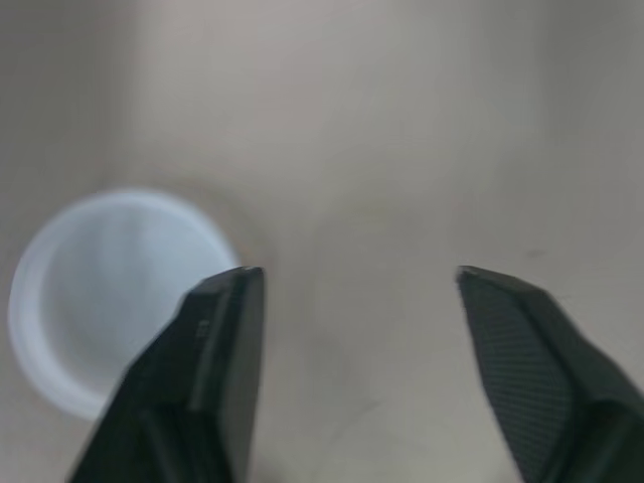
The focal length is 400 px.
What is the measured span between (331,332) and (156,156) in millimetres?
78

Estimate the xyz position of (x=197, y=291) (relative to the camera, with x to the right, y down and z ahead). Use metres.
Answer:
(-0.024, 0.009, 0.075)

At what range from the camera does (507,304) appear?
0.248ft

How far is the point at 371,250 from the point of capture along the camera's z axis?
0.410 ft

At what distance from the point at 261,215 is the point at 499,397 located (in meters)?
0.082

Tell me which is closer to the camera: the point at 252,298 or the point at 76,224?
the point at 252,298

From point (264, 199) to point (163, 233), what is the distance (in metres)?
0.033

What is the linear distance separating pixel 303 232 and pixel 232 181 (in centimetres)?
2.8

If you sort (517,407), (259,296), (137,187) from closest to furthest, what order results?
(517,407), (259,296), (137,187)

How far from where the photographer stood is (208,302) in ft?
0.234

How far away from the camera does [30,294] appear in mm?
117

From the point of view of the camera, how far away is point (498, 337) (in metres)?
0.080

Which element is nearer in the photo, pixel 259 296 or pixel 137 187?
pixel 259 296

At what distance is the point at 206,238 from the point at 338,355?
0.053 m

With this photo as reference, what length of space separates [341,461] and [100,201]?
0.102 metres

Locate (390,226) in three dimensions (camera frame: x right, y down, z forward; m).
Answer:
(0.022, -0.005, 0.127)

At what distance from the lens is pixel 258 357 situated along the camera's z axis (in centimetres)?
8.9

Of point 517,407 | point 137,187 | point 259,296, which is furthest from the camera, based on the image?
point 137,187

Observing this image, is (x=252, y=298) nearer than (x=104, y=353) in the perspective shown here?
Yes

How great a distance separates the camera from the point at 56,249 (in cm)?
11.9

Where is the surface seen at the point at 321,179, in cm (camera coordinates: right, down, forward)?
(0.0, -2.1, 12.9)

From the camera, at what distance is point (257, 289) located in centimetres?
9.2

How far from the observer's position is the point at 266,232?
4.91 inches
